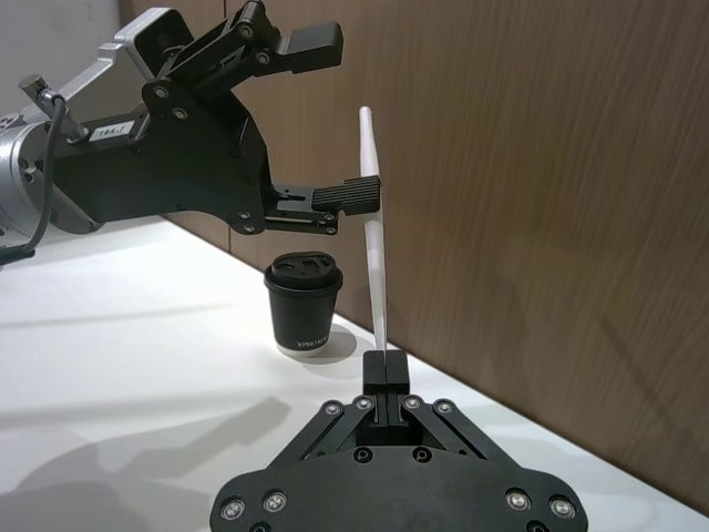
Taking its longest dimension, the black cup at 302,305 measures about 113 mm.
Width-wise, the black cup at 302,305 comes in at 73 mm.
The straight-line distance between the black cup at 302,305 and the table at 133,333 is 221 mm.
